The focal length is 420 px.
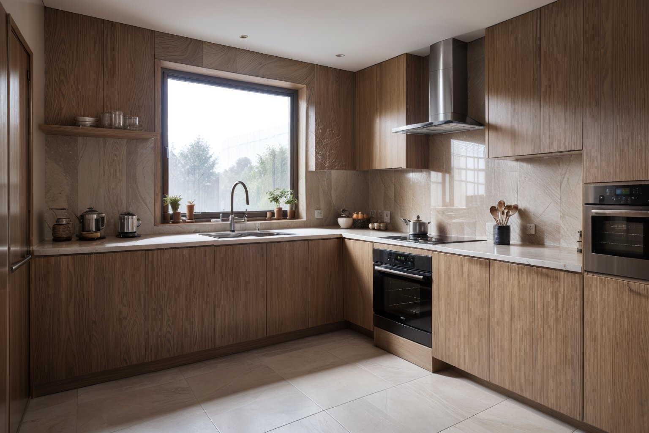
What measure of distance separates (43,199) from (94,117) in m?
0.68

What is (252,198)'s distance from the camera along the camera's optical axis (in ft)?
13.4

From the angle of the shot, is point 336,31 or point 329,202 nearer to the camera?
point 336,31

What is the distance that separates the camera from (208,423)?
87.0 inches

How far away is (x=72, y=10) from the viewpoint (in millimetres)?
2928

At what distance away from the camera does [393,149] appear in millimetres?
3834

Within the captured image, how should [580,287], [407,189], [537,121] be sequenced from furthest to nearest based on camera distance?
[407,189] → [537,121] → [580,287]

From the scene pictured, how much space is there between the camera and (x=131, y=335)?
8.89 feet

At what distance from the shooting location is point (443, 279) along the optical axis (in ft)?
9.11

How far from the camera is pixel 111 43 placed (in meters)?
3.12

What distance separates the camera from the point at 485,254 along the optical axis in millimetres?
2496

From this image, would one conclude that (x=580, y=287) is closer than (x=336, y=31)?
Yes

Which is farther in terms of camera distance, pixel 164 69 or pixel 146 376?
pixel 164 69

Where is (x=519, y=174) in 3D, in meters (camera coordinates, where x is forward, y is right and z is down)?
(3.08, 1.44, -0.31)

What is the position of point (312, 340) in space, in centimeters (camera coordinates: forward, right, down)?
(347, -10, 103)

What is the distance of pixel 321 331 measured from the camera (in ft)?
11.9

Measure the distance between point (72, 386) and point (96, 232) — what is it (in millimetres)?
986

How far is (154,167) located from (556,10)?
301 cm

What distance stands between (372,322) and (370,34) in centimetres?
230

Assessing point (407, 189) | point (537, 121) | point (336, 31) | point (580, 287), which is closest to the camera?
point (580, 287)

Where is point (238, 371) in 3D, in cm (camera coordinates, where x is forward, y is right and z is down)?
(287, -59, 106)

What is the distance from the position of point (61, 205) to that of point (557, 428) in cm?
342

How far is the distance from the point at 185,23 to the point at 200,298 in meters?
2.05
